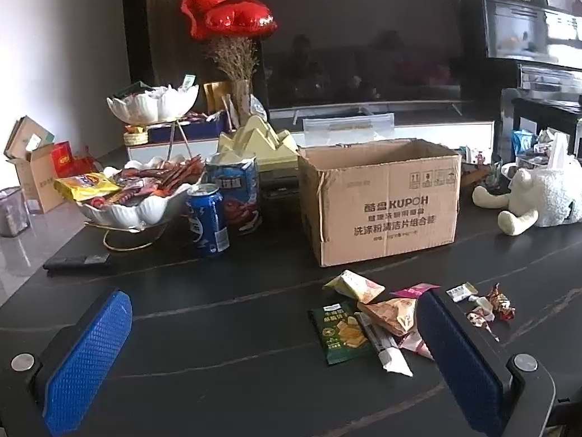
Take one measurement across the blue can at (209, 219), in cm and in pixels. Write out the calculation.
True size ≈ 5.9 cm
Edge pixels: (189, 222), (225, 217)
Apparent size = √((225 − 189)² + (222 − 217)²) = 36 px
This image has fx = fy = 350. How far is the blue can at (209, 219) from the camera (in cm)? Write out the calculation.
Distance = focal length × true size / apparent size = 350 × 5.9 / 36 = 57.4 cm
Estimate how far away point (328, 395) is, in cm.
29.6
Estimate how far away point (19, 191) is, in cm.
176.3
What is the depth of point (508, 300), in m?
0.348
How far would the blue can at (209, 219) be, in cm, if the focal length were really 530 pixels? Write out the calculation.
Distance = focal length × true size / apparent size = 530 × 5.9 / 36 = 86.9 cm
